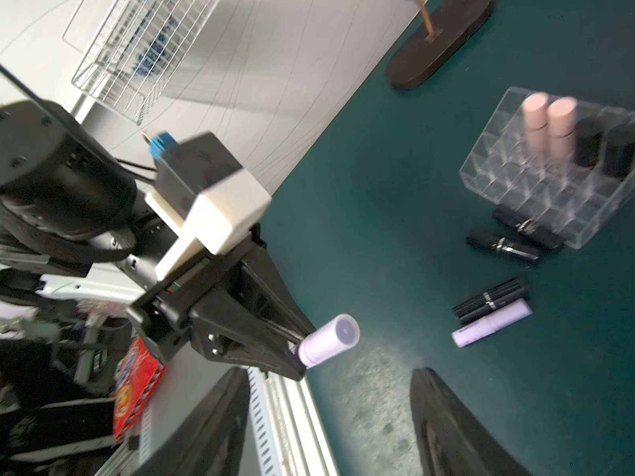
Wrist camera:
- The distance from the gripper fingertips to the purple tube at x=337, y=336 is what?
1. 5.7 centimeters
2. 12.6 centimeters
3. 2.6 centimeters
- 1.
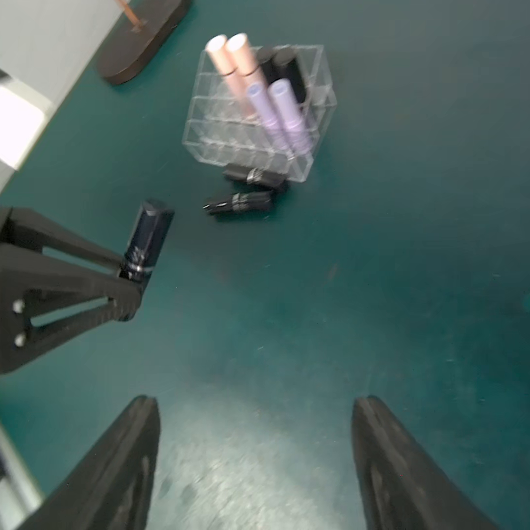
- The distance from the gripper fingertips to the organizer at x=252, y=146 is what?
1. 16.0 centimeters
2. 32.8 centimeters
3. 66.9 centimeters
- 2.
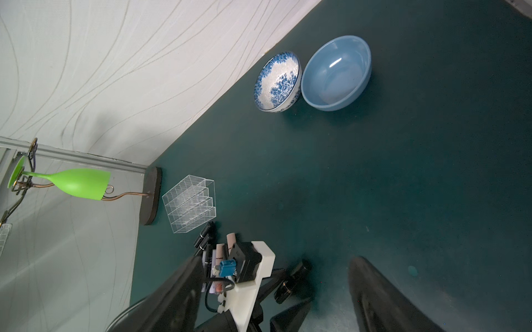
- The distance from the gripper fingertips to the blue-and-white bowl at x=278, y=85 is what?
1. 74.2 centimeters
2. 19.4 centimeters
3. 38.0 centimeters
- 3.
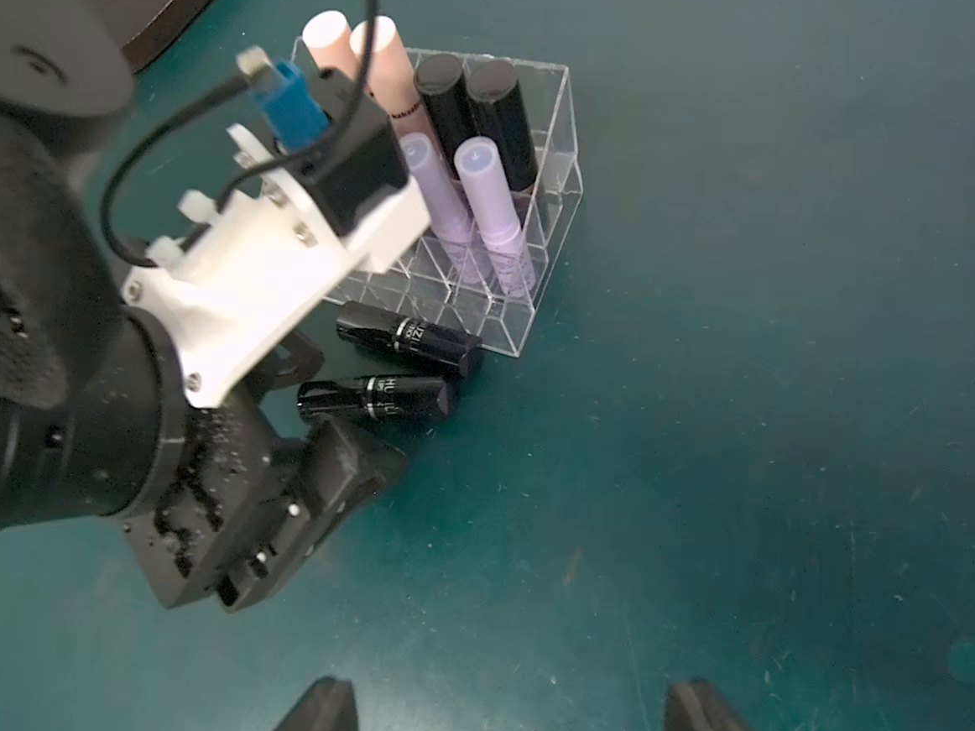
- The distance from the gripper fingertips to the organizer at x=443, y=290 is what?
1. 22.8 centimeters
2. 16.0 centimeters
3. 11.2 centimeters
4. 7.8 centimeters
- 1.
